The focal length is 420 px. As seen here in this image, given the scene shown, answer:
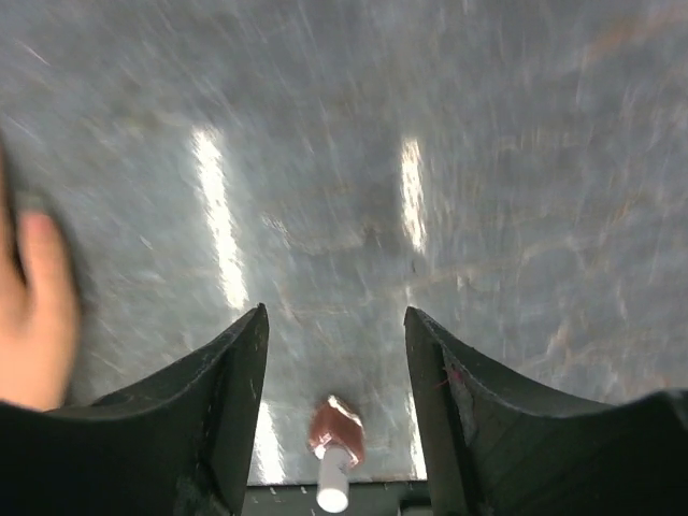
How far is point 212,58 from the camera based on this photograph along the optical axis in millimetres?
209

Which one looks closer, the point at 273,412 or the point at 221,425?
the point at 221,425

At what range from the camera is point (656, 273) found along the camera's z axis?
0.240 meters

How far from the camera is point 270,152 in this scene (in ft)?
0.733

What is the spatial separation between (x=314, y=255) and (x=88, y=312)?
14.6 centimetres

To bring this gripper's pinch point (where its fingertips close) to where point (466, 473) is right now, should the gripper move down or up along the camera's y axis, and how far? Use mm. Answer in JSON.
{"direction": "down", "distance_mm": 19}

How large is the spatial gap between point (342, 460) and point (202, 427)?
18.3cm

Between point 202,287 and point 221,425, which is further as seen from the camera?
point 202,287

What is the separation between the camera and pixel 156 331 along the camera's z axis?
10.30 inches

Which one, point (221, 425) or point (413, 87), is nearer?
point (221, 425)

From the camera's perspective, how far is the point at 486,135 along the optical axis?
21.8cm

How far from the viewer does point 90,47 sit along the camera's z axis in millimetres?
209

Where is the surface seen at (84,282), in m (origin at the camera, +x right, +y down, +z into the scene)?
(-0.155, 0.014, 0.252)

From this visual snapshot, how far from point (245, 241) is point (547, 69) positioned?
0.181 m

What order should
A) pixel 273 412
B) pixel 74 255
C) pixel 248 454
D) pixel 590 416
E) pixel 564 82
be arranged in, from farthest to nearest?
pixel 273 412 > pixel 74 255 > pixel 564 82 > pixel 248 454 > pixel 590 416

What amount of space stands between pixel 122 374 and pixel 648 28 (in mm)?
353

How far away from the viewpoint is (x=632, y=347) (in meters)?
0.256

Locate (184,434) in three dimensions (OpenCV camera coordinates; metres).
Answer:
(-0.026, 0.029, 0.069)

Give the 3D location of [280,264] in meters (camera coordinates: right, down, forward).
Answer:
(-0.036, 0.004, 0.245)

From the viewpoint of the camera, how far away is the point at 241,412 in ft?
0.353

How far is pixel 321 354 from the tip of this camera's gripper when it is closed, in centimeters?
12.2

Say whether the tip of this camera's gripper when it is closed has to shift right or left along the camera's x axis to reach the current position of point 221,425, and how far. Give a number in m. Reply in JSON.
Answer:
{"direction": "left", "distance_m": 0.024}

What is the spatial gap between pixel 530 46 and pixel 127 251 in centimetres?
24.2

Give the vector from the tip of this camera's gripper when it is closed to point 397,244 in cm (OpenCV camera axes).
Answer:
(3.3, -2.9, 9.0)

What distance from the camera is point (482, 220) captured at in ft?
0.763

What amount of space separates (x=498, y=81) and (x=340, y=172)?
0.300 ft

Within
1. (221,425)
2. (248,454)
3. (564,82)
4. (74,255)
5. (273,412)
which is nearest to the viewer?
(221,425)
